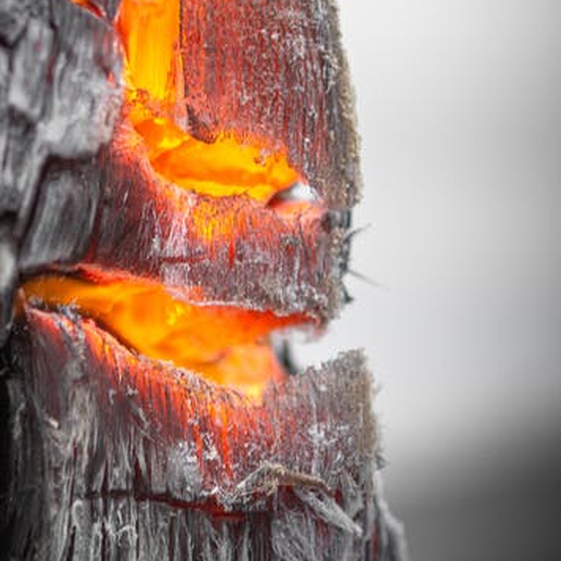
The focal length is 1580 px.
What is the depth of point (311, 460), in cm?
21.4
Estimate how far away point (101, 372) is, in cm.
20.0
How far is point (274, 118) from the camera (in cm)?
21.4
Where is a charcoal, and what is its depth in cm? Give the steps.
Location: (175, 498)
Edges: (5, 473), (355, 523)
Apparent size = sqrt((355 - 5)**2 + (523 - 473)**2) = 354 px
True size ~ 4.5 cm
Depth = focal length * true size / apparent size = 1580 * 4.5 / 354 = 20.1 cm
